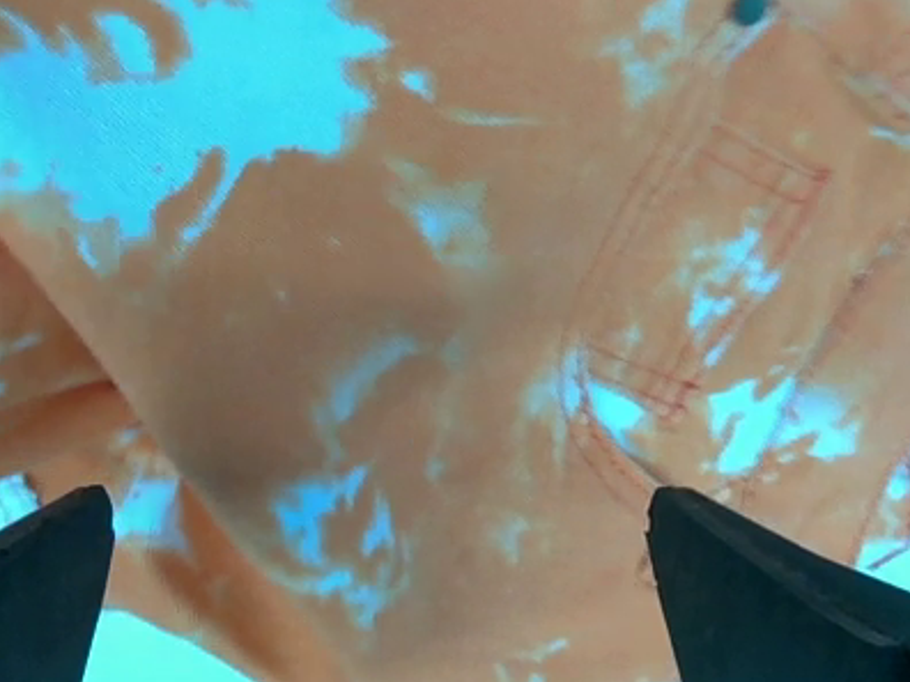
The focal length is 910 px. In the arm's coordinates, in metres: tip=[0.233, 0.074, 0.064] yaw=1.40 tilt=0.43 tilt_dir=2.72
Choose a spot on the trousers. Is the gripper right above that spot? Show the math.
Trousers: pixel (400, 274)
Going straight down, the gripper lands at: (353, 401)
Gap right in the picture ~ 0.011 m
Gap up in the picture ~ 0.026 m
Picture right, in the arm's axes = (cos(yaw), sin(yaw)) = (cos(1.40), sin(1.40)) = (0.170, 0.985)
Picture up, in the arm's axes = (-sin(yaw), cos(yaw)) = (-0.985, 0.170)
Move = gap right * picture right + gap up * picture up = 0.011 * (0.170, 0.985) + 0.026 * (-0.985, 0.170) = (-0.024, 0.015) m
Goal = tip + move = (0.233, 0.074) + (-0.024, 0.015) = (0.209, 0.089) m
Length of the move = sqrt((-0.024)**2 + 0.015**2) = 0.028 m
Lined up (within 0.02 m)? 0.028 >= 0.02, so no
